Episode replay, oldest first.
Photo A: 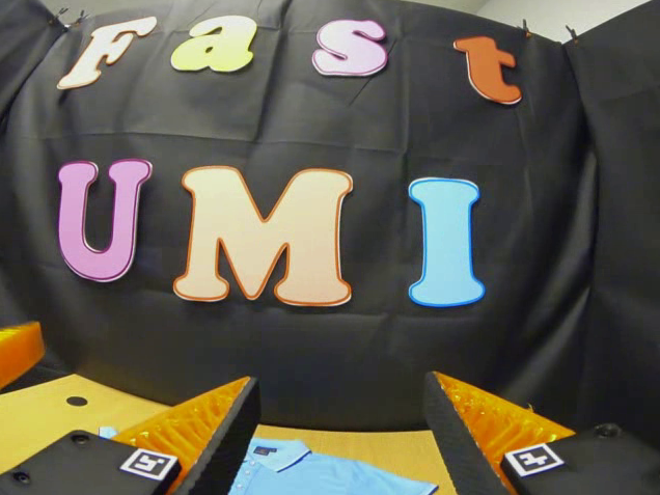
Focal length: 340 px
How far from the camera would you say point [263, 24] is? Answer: Roughly 74.5 cm.
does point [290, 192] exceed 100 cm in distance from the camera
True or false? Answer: False.
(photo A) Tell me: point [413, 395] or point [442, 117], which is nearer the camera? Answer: Point [413, 395].
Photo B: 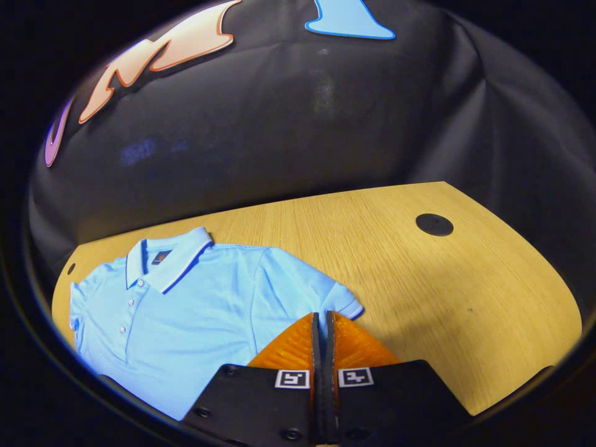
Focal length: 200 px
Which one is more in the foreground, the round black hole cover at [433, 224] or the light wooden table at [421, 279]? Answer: The light wooden table.
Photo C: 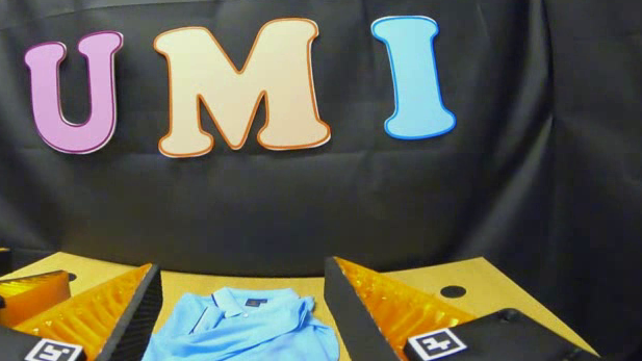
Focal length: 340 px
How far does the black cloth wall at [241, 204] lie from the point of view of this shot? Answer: Roughly 67.3 cm.
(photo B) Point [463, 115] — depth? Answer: Roughly 27.3 cm.
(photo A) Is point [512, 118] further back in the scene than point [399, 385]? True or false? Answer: True.
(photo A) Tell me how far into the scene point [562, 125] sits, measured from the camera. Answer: Roughly 77.7 cm.
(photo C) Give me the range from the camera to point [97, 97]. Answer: Roughly 56.2 cm.
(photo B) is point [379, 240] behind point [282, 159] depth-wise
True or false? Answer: False.
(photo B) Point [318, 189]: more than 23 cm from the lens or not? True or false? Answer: True.
